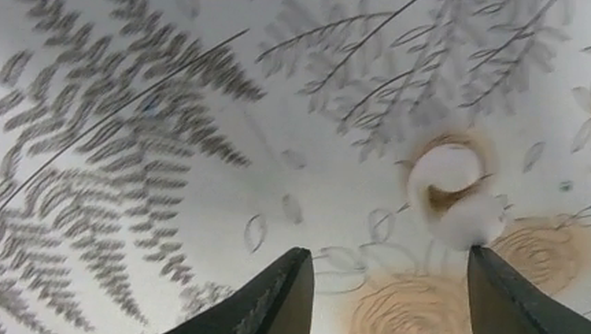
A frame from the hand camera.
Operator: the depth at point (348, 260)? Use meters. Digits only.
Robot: 0.167
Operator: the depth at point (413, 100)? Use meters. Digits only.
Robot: 0.141
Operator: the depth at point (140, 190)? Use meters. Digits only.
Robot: 0.166
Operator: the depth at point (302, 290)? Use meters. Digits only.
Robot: 0.134
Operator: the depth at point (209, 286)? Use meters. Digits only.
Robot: 0.179
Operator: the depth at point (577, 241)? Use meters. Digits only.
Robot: 0.153
